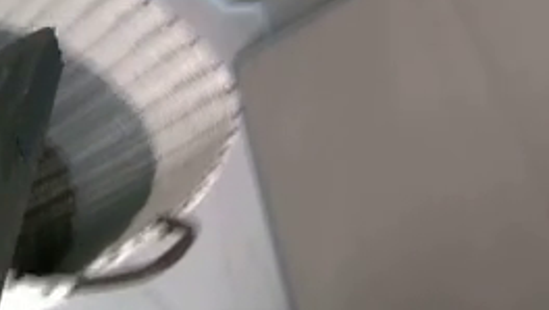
point (x=423, y=155) depth estimate ... 1.34 m
point (x=188, y=42) vs point (x=327, y=1) nearer camera ... point (x=188, y=42)
point (x=231, y=283) depth from viewpoint ... 1.41 m
point (x=539, y=182) vs point (x=67, y=125) depth delta ... 0.24 m
distance from camera to point (x=335, y=288) ... 1.44 m
